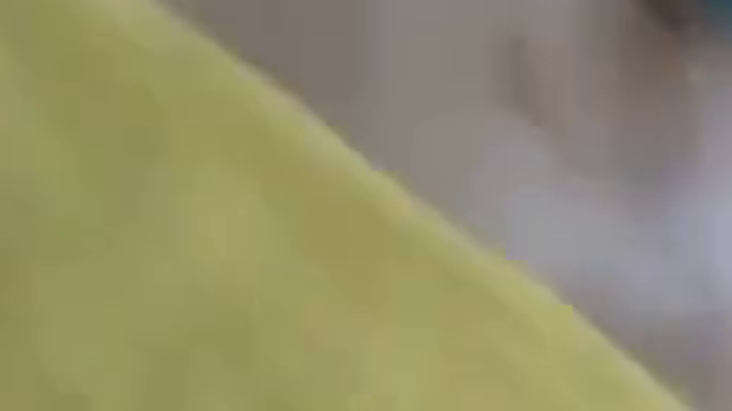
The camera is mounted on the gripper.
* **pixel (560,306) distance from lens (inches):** 9
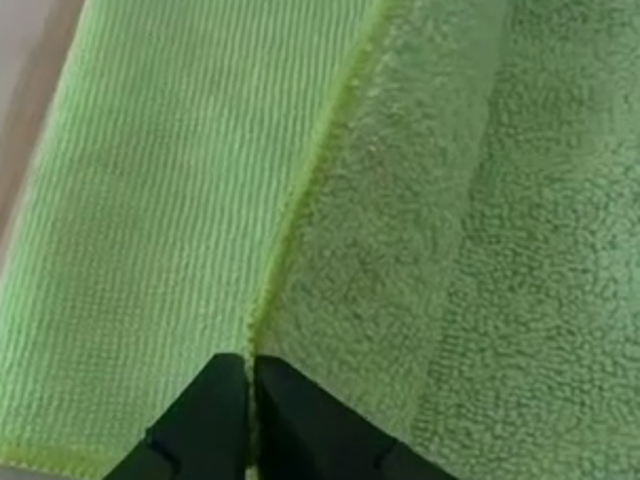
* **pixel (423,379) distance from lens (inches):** 6
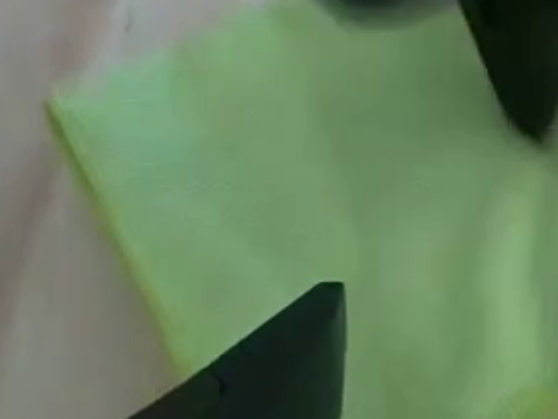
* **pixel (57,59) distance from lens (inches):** 9
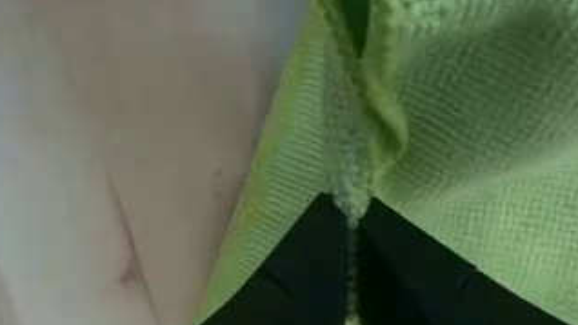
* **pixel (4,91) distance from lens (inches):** 7
